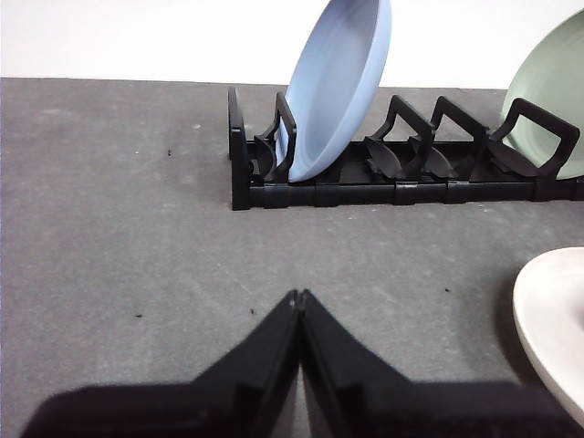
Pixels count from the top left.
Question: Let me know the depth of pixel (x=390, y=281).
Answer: approximately 31.9 centimeters

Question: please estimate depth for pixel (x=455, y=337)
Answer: approximately 27.8 centimeters

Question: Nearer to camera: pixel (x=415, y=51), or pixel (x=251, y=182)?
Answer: pixel (x=251, y=182)

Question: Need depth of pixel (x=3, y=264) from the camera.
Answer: approximately 30.0 centimeters

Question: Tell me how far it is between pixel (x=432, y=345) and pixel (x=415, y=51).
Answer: approximately 61.9 centimeters

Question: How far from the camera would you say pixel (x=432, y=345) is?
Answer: approximately 27.1 centimeters

